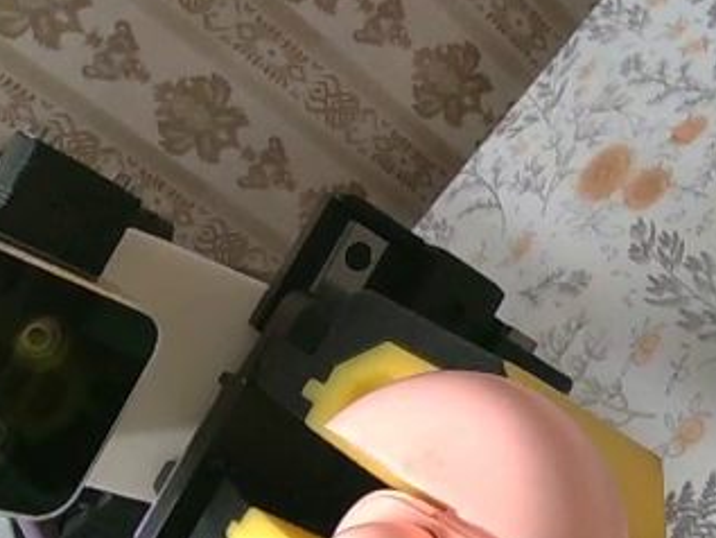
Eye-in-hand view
Which one is farther, camera-wise: the point at 669,462 or the point at 470,505? Answer in a sentence.

Given the point at 669,462 and the point at 470,505, the farther one from the lens is the point at 669,462.

Based on this photo, what's the distance between the point at 599,281 and the point at 202,240? Answer in a sentence.

The estimated distance from the point at 202,240 to the point at 599,281 is 34.5 cm.

Can you tell me which is farther away, the point at 687,441 or the point at 138,457? Answer in a sentence.

In this photo, of the point at 687,441 and the point at 138,457, the more distant one is the point at 687,441.

